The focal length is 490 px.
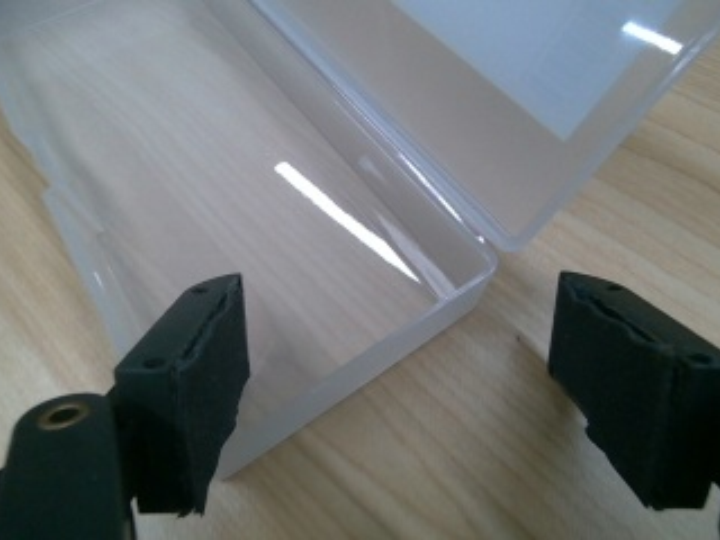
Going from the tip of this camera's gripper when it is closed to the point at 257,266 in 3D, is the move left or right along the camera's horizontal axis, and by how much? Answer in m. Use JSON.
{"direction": "left", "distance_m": 0.033}

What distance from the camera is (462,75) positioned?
0.142 meters

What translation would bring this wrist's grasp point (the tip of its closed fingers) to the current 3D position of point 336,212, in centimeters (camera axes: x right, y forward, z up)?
(-1.4, 1.4, 2.1)

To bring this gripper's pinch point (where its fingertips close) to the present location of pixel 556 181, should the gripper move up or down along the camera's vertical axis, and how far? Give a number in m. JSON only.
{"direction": "up", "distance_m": 0.030}

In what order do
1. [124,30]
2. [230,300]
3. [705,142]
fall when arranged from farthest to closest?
1. [124,30]
2. [705,142]
3. [230,300]

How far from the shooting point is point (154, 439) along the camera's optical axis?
6.3 cm

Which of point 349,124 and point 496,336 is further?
point 349,124

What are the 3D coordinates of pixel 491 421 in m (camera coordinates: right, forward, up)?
(0.027, 0.100, -0.031)

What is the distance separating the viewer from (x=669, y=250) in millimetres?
119

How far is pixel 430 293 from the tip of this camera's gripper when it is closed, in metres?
0.009

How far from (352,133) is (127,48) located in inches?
3.36

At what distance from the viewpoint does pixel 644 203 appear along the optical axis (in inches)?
4.93

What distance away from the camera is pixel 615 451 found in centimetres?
7.4

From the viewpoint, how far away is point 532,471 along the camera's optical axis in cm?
9.6

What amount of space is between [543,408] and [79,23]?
0.620ft

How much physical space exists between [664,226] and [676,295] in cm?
2.0

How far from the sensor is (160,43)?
16.1cm

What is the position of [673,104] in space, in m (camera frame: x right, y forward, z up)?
(0.091, 0.142, 0.048)

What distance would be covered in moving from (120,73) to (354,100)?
7.6cm

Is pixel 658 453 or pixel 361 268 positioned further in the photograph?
pixel 361 268

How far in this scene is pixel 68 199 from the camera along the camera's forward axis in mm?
131

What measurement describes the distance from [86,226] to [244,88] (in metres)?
0.061

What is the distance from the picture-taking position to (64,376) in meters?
0.107

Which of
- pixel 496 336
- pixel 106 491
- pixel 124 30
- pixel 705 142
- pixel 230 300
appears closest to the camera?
pixel 106 491

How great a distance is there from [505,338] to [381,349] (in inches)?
1.09

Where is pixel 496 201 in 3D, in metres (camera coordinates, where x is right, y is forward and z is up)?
(0.035, 0.126, 0.018)

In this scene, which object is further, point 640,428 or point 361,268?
point 361,268
